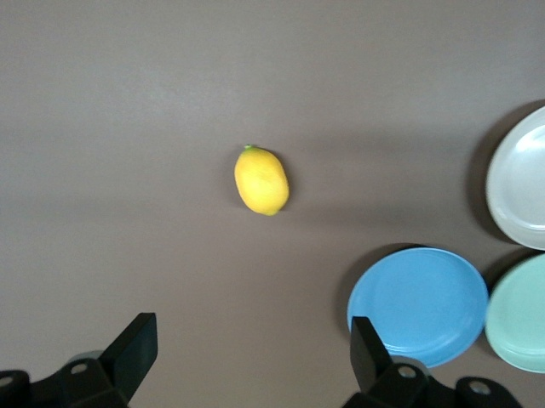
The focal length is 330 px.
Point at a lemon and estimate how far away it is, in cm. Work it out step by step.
Position in the image: (260, 174)
Edge pixels: (249, 144), (272, 214)
Apparent size = √((272 - 249)² + (214 - 144)²) = 74 px
Physical size ≈ 9.5 cm
Distance from the camera = focal length × physical size / apparent size = 330 × 9.5 / 74 = 42.4 cm
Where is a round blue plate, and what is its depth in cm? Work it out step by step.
Position in the image: (422, 297)
Edge pixels: (369, 269), (476, 338)
Apparent size = √((476 - 369)² + (338 - 269)²) = 127 px
Physical size ≈ 19.1 cm
Distance from the camera = focal length × physical size / apparent size = 330 × 19.1 / 127 = 49.6 cm
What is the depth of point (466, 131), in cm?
43.0
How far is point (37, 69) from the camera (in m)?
0.427
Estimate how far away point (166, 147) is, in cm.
44.8
